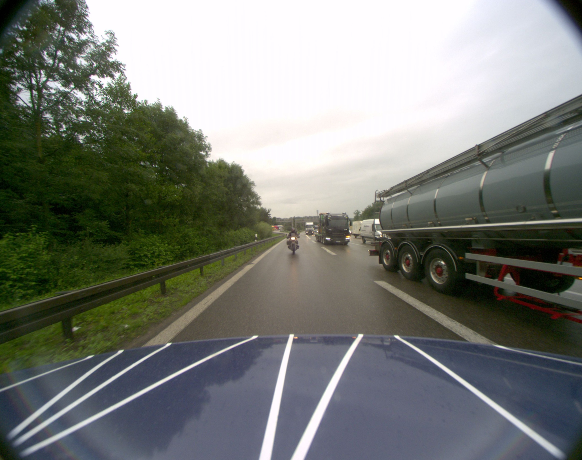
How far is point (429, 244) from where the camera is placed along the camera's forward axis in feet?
18.4

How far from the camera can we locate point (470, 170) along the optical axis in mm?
5116

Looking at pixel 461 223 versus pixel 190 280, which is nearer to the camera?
pixel 461 223

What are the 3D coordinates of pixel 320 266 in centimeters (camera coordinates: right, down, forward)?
(124, 154, 910)

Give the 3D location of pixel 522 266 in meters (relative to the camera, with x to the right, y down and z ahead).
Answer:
(5.05, 0.74, 4.47)

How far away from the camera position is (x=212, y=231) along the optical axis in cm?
1820

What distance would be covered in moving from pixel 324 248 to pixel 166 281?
47.6 ft

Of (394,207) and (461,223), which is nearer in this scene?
(461,223)

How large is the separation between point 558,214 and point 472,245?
64.9 inches

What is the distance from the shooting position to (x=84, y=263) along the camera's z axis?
8362 mm

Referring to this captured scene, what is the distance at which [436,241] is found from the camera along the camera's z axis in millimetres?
5602

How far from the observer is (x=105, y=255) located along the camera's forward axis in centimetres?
849

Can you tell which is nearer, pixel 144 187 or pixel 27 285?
pixel 27 285

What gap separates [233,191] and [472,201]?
854 inches

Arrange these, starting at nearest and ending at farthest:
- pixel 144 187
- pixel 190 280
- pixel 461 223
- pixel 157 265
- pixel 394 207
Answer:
pixel 461 223 < pixel 190 280 < pixel 394 207 < pixel 157 265 < pixel 144 187

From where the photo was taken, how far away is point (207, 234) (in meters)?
18.3

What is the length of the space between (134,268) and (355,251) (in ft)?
44.9

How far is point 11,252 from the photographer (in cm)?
613

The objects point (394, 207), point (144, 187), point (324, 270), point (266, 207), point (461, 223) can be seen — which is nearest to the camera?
point (461, 223)

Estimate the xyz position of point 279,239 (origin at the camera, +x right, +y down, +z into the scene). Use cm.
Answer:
(-216, 114, 3415)

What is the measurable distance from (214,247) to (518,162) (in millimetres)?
20289

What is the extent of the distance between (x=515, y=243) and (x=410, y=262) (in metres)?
2.45

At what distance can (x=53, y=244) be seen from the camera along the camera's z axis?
780 cm
